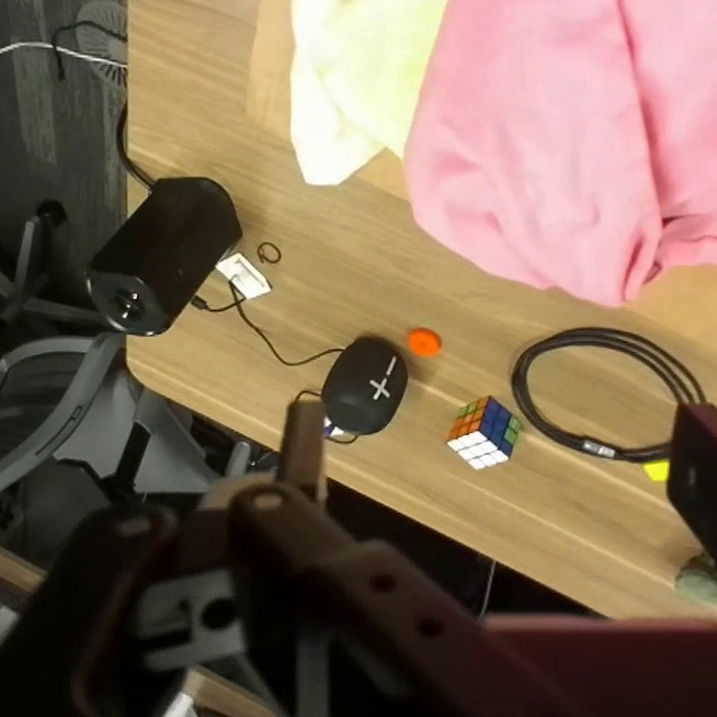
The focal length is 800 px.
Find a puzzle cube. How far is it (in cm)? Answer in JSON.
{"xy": [485, 431], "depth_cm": 98.6}
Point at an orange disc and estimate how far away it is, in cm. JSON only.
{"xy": [424, 342], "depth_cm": 97.6}
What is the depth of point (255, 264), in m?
1.011
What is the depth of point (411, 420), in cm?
111.5
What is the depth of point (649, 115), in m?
0.307
